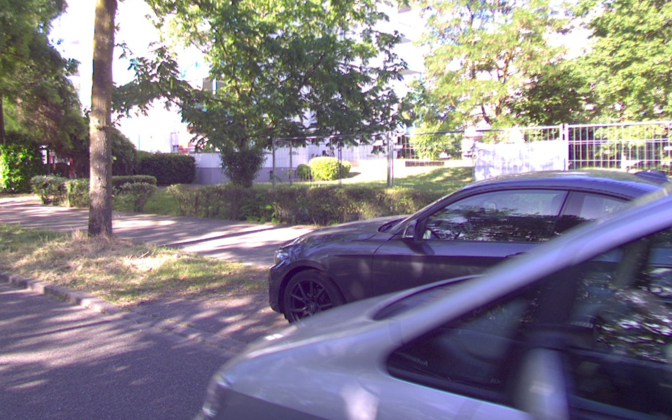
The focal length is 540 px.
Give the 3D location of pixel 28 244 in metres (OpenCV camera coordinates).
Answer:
(-5.88, 0.66, 9.91)

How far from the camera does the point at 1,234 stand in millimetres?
11510

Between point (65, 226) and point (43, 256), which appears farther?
point (65, 226)

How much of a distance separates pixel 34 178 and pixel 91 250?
18.3 metres

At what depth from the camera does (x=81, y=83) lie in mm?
43399

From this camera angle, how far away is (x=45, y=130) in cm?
2331

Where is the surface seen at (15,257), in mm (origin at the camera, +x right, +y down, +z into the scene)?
(-5219, 767, 8454)

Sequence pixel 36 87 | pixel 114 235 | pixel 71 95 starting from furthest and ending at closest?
pixel 71 95 → pixel 36 87 → pixel 114 235

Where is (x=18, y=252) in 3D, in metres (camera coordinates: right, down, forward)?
(-5.58, 0.74, 9.12)

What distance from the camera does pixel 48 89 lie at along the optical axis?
21.7 m

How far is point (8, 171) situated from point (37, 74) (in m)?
4.42

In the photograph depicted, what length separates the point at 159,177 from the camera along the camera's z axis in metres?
28.5

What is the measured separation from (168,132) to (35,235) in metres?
25.1

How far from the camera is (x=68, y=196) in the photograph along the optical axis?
18.5 metres

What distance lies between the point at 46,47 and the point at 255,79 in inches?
374

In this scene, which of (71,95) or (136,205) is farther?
(71,95)

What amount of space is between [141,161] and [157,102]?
11.7m

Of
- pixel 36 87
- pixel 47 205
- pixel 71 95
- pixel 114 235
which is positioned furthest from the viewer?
pixel 71 95

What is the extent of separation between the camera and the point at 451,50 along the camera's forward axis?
25.9 meters

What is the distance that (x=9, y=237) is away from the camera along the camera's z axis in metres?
11.1

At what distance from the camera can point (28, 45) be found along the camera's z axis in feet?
53.8

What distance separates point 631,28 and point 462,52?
6.71m

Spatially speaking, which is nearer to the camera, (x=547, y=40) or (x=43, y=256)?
(x=43, y=256)
